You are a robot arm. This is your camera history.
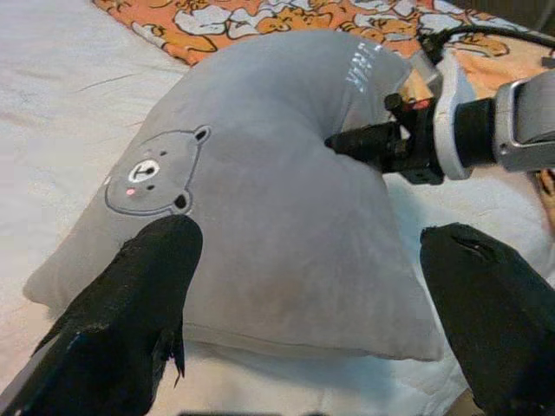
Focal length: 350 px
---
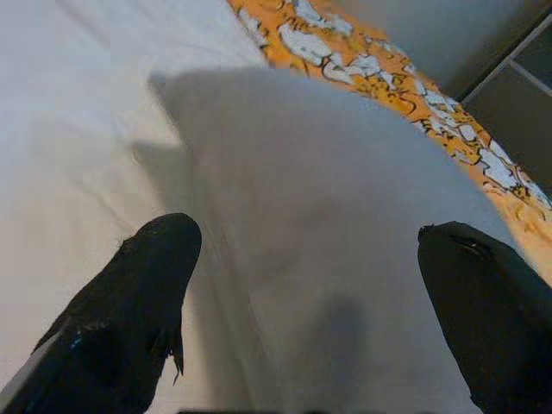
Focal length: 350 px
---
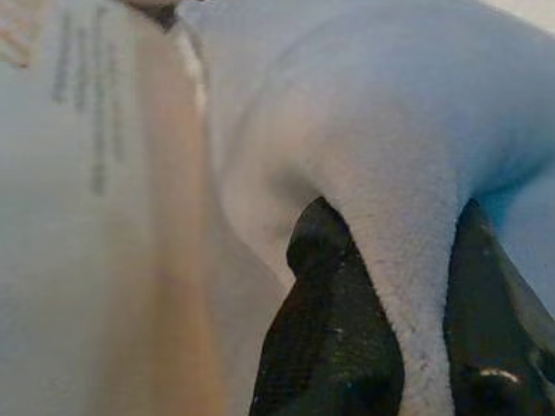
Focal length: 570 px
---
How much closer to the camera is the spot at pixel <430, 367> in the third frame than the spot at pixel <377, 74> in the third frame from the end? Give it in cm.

31.1

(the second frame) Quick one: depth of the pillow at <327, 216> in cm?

17.6

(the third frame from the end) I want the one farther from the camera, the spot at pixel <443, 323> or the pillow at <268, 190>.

pillow at <268, 190>

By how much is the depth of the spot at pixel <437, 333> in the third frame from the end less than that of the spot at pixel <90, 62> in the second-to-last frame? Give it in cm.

17.3

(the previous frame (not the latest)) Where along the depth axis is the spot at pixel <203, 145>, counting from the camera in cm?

24.1

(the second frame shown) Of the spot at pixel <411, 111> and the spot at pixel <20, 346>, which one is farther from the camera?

spot at pixel <411, 111>

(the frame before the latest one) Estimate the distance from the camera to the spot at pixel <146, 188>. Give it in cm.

29.8

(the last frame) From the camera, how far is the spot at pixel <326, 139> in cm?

8.4

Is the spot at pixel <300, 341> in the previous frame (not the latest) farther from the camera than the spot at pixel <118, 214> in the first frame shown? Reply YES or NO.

NO

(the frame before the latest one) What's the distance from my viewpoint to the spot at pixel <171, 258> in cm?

8.1

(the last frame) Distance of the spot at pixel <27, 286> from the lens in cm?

27.0

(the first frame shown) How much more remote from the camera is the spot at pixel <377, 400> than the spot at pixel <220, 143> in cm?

5.3

